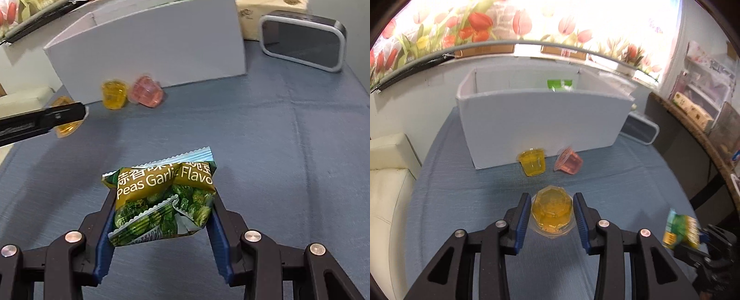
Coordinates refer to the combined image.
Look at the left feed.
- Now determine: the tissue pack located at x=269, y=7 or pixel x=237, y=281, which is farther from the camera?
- the tissue pack located at x=269, y=7
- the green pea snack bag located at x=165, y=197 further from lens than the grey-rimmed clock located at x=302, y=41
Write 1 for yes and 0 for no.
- 0
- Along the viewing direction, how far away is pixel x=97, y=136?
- 27.9 cm
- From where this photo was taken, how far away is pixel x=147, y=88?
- 27.9 cm
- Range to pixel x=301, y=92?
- 24.9 cm
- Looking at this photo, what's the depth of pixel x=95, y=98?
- 33.8 cm
